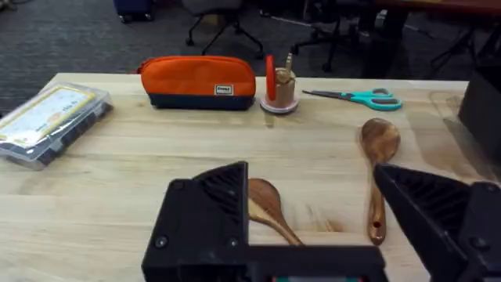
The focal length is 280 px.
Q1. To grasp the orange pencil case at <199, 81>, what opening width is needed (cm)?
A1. 10.7 cm

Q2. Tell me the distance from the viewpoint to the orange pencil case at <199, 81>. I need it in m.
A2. 0.575 m

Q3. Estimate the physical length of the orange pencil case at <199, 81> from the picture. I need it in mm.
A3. 234 mm

